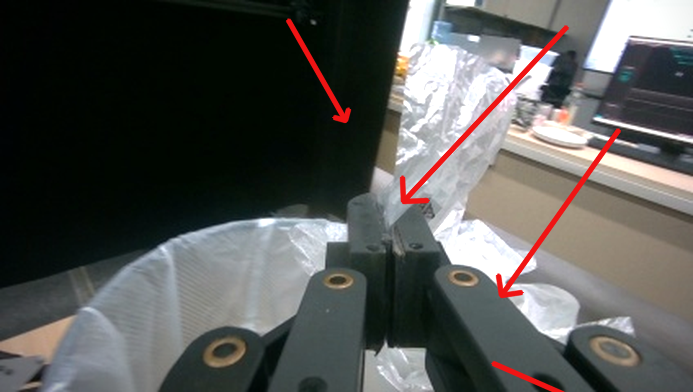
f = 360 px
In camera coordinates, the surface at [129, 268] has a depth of 8.8 in.
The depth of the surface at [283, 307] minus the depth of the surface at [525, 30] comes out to -123.2 in.
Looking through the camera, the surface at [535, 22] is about 132.0 in away.
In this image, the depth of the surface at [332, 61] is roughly 47.9 in.
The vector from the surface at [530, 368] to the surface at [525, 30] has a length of 163.8 in.
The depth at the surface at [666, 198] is 44.2 in.
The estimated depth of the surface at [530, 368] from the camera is 1.9 in.
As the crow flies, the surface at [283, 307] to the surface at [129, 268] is 5.6 in.
